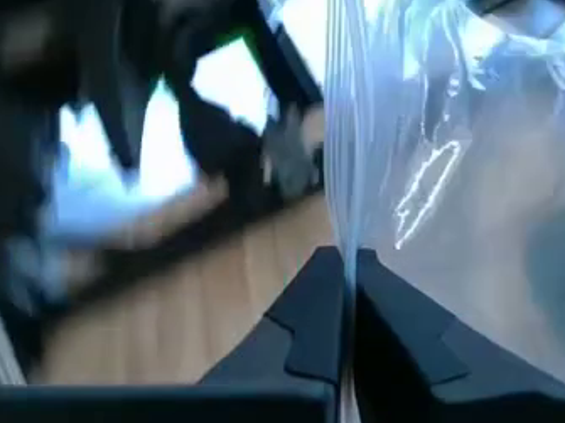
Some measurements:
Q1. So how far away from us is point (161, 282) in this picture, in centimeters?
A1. 72.4 cm or so.

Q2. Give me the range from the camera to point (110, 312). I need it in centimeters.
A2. 73.1 cm.

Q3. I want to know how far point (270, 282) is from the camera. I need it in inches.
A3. That's 24.6 in.

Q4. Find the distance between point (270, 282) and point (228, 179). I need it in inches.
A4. approx 6.2 in

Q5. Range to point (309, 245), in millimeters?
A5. It's about 637 mm away.

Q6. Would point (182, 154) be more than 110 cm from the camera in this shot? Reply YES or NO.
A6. NO

